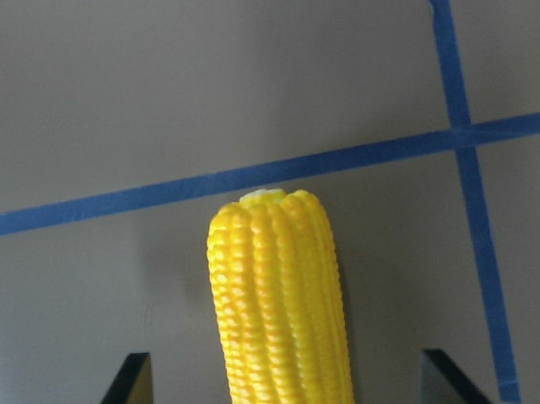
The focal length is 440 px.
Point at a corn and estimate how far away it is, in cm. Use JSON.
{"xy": [270, 249], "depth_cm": 15.8}
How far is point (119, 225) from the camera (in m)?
0.20
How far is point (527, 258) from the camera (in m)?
0.20
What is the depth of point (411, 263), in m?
0.20
